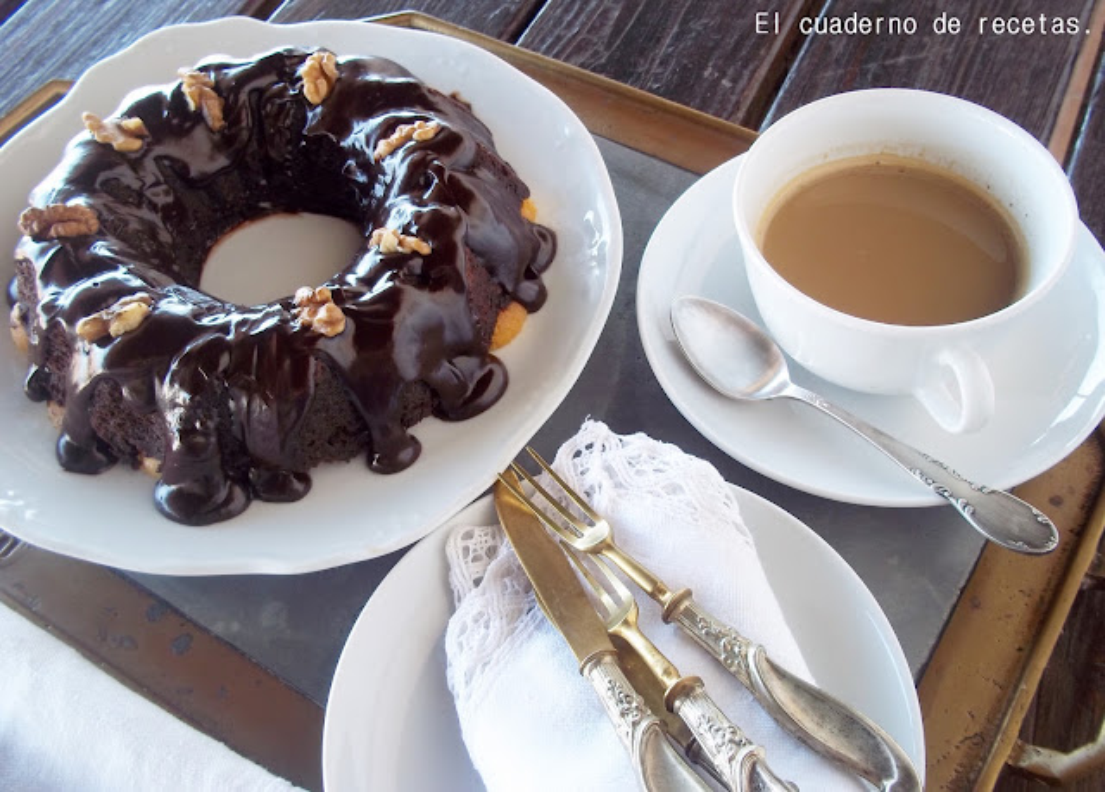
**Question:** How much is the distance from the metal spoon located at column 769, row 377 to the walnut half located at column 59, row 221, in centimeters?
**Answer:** 25.0 centimeters

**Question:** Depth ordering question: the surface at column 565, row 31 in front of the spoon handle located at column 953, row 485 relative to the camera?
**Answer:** nope

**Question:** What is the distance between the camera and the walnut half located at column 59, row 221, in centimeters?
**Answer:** 51.5 centimeters

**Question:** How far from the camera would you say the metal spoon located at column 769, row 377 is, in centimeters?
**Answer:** 49.0 centimeters

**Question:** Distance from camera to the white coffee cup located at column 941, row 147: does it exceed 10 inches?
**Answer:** yep

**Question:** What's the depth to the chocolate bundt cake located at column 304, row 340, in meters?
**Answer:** 0.478 meters

